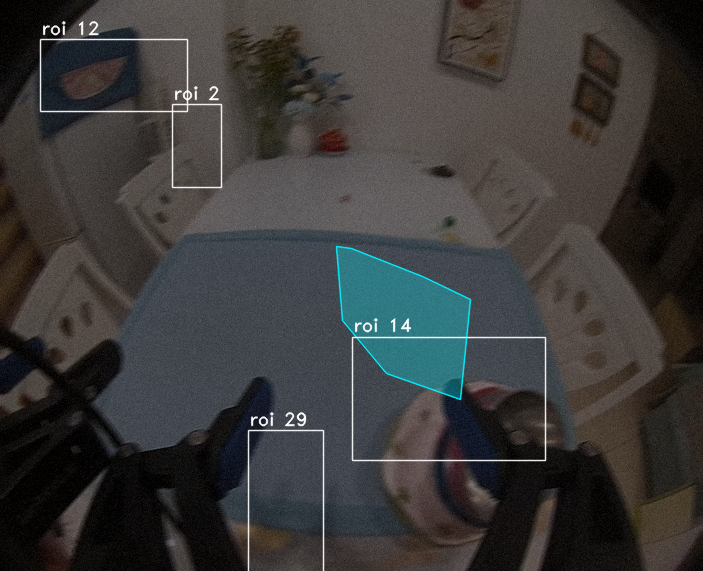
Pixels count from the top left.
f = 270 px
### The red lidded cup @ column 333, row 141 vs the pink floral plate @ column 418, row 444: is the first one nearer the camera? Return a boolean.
False

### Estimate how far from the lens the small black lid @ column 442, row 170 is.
81 cm.

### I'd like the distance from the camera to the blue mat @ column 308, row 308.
41 cm.

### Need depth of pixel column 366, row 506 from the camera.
24 cm.

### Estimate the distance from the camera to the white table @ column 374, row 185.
71 cm.

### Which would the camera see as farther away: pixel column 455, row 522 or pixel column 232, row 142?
Pixel column 232, row 142.

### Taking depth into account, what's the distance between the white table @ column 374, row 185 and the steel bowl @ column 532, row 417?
70 cm.

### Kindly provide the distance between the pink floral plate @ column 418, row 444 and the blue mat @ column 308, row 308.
25 cm.

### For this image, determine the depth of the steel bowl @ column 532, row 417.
19 cm.

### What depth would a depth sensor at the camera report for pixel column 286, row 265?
47 cm.

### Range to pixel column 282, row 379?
34 cm.

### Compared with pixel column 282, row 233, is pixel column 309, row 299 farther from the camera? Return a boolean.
False

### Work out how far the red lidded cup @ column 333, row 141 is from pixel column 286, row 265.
62 cm.

